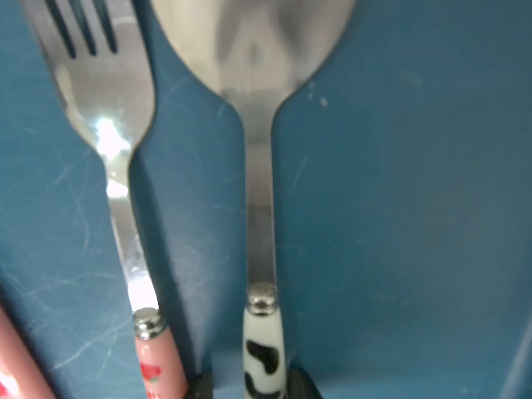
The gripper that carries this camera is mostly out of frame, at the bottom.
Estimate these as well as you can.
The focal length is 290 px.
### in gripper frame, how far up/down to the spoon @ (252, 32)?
9.5 cm up

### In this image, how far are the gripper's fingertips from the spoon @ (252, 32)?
9.6 cm

